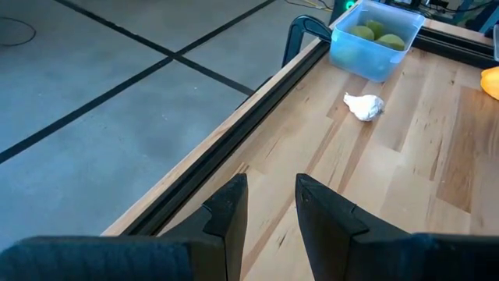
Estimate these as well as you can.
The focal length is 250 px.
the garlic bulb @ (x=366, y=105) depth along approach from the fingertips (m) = 0.265
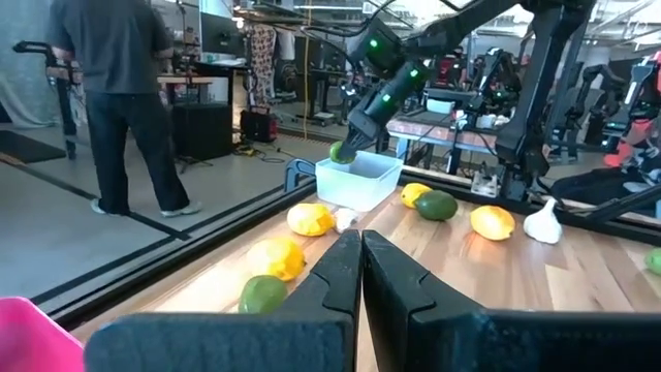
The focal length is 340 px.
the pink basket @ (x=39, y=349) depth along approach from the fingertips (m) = 0.089
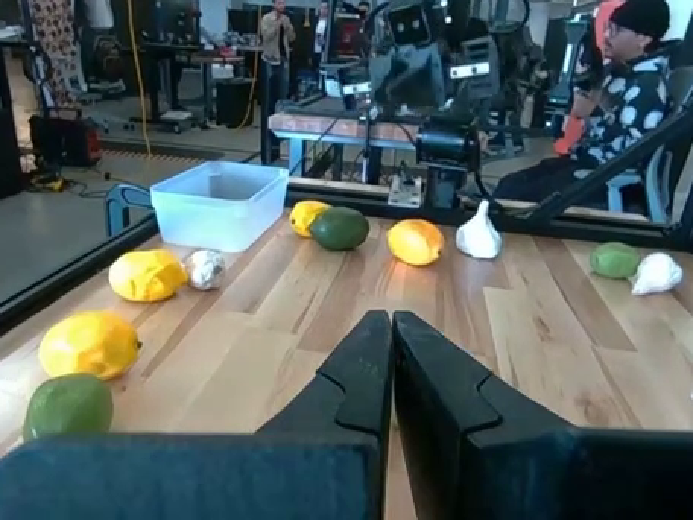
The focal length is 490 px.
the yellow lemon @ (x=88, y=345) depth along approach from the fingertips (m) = 0.196
